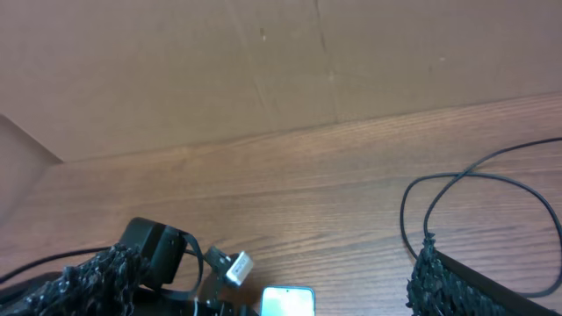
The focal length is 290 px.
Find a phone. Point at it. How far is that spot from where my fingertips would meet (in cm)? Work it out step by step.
Where the fingertips would meet: pixel (277, 261), depth ≈ 9.5 cm
Phone: pixel (287, 301), depth ≈ 41.7 cm
Ahead = object depth - fingertip depth = 41.7 - 9.5 = 32.2 cm
Right of the fingertips ≈ 1.4 cm
Down from the fingertips ≈ 17.8 cm
Straight-line distance = sqrt(ahead^2 + right^2 + down^2) = sqrt(32.2^2 + 1.4^2 + 17.8^2) = 36.8 cm
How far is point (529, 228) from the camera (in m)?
0.386
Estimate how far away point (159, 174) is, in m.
0.692
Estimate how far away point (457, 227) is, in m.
0.414
